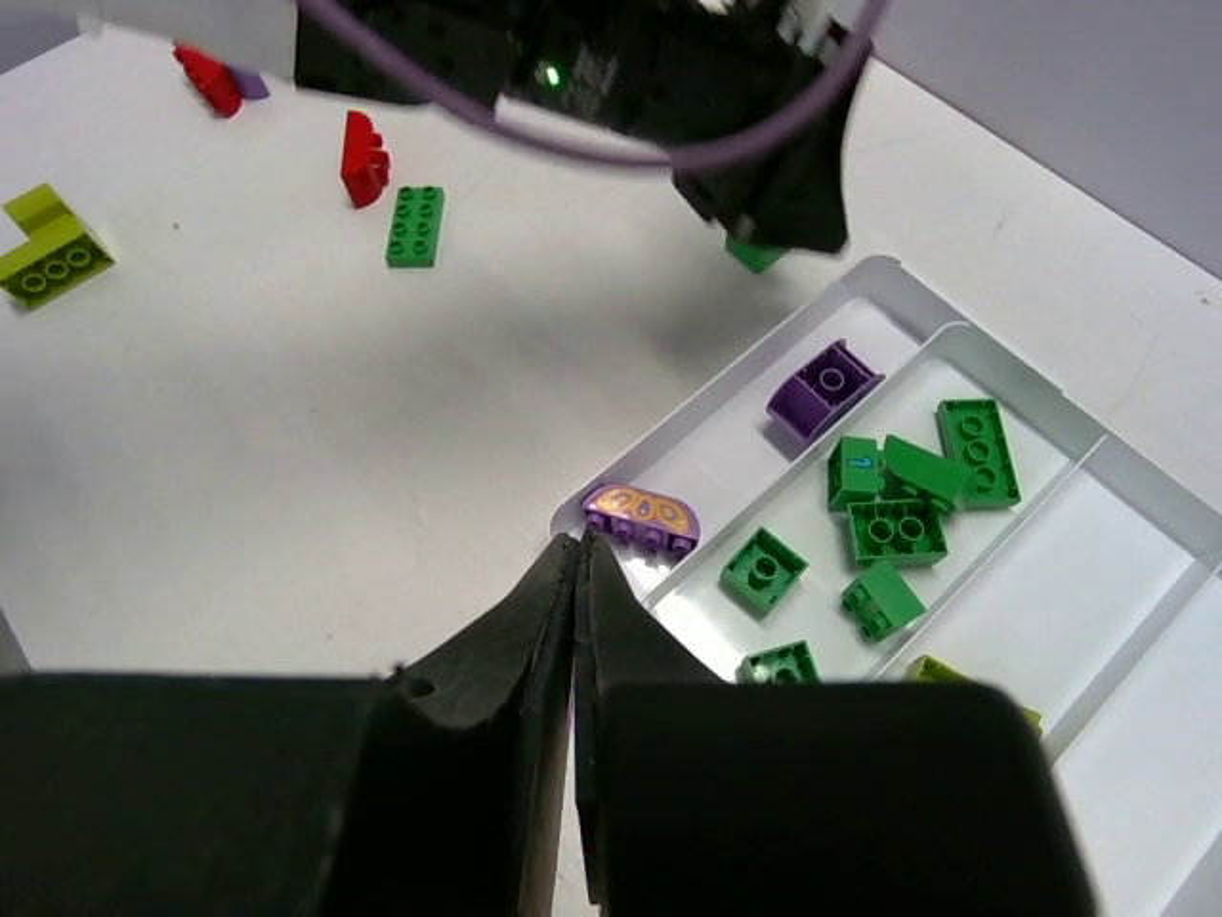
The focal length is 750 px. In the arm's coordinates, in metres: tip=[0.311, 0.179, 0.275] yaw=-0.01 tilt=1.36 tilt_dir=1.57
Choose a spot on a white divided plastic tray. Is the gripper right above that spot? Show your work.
White divided plastic tray: pixel (1075, 600)
Spot straight below the gripper: (610, 735)
Offset right in the image ≈ 0.248 m
Offset up in the image ≈ 0.067 m
Image right, in the arm's axes = (cos(yaw), sin(yaw)) = (cos(-0.01), sin(-0.01)) = (1.000, -0.010)
Image up, in the arm's axes = (-sin(yaw), cos(yaw)) = (0.010, 1.000)
Move = offset right * image right + offset up * image up = 0.248 * (1.000, -0.010) + 0.067 * (0.010, 1.000) = (0.249, 0.065) m
Target = tip + move = (0.311, 0.179) + (0.249, 0.065) = (0.560, 0.244) m
Distance to move = sqrt(0.249^2 + 0.065^2) = 0.257 m
Lined up (within 0.02 m)? 0.257 >= 0.02, so no
